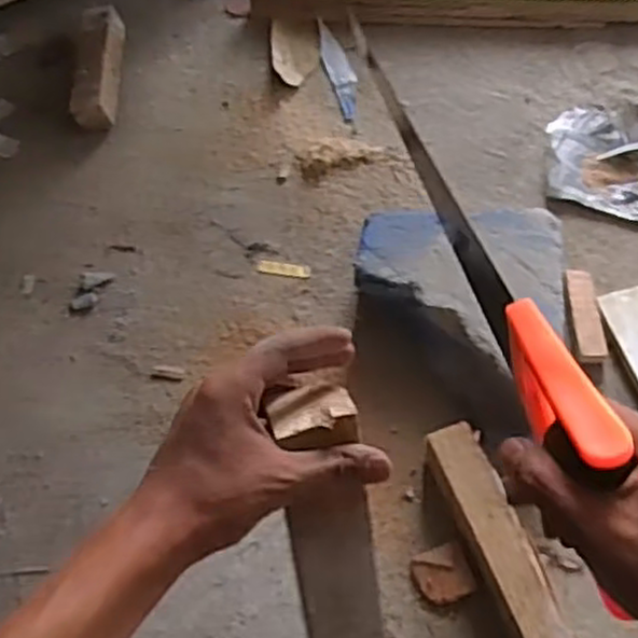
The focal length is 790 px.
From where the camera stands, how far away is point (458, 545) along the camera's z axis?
2.264 feet

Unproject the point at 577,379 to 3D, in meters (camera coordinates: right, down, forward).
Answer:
(0.120, 0.028, 0.363)

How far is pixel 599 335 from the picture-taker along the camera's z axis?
0.770 metres

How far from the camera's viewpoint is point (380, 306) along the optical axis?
0.814 meters

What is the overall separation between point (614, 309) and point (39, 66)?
0.810m

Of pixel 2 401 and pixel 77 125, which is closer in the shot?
pixel 2 401

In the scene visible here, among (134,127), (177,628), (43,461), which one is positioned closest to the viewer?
(177,628)

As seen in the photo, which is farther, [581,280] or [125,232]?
[125,232]

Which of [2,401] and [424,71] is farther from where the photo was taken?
[424,71]

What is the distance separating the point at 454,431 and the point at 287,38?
1.992ft

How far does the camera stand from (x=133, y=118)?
3.294 ft

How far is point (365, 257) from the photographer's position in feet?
2.538

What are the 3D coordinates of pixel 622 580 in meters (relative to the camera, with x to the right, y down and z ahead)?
(0.131, 0.113, 0.343)

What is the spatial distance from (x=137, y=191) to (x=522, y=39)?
535mm

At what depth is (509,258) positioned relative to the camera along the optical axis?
75.8 cm

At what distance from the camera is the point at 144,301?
0.861 m

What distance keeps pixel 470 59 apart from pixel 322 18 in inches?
8.30

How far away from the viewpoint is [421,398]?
2.519 feet

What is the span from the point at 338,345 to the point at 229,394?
0.242ft

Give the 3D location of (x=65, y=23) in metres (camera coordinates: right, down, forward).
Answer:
(-0.360, -0.420, 1.112)

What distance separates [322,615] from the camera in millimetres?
475

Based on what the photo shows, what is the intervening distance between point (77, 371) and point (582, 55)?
0.729 metres

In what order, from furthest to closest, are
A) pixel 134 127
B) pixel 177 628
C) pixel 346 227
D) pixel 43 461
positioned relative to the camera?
pixel 134 127 > pixel 346 227 > pixel 43 461 > pixel 177 628
